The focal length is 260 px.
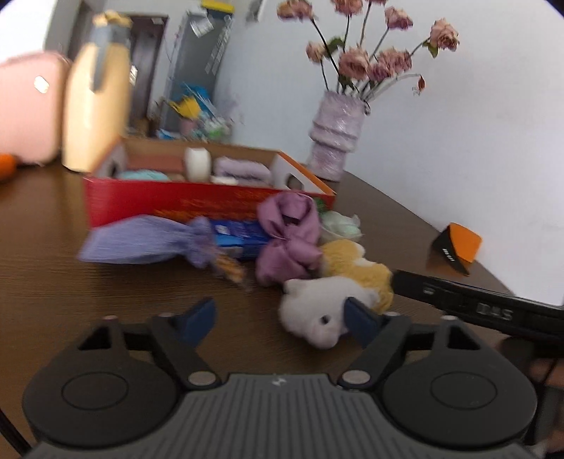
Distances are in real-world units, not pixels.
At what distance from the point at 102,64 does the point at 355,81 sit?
563mm

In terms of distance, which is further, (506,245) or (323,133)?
(323,133)

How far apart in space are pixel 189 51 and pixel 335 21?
2.099m

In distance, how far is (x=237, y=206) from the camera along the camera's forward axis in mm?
310

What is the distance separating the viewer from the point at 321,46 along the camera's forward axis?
21.52 inches

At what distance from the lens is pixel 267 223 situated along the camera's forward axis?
28.6cm

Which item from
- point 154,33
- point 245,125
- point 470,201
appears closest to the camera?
point 470,201

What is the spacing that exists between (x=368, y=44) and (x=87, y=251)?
40.73 inches

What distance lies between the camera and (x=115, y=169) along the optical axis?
1.088ft

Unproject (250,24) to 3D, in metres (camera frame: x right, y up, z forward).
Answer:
(-0.262, 1.840, 1.737)

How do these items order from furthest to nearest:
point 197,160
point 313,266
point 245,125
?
point 245,125 > point 197,160 > point 313,266

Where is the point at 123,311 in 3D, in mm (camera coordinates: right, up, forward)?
(-132, -63, 187)

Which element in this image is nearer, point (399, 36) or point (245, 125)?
point (399, 36)

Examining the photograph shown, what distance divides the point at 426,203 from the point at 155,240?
0.672m

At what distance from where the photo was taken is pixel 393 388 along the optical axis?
5.0cm

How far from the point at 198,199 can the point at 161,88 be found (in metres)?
4.442

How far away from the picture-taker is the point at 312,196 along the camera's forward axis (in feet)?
1.130

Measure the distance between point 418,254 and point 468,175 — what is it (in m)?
0.294

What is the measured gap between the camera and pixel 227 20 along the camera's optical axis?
2158mm

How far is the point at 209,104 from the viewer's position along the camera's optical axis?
2.166 meters

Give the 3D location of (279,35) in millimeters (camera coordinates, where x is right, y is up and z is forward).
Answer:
(-10, 1299, 1340)

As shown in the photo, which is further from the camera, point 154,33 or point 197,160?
point 154,33

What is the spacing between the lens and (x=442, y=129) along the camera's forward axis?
0.566 m
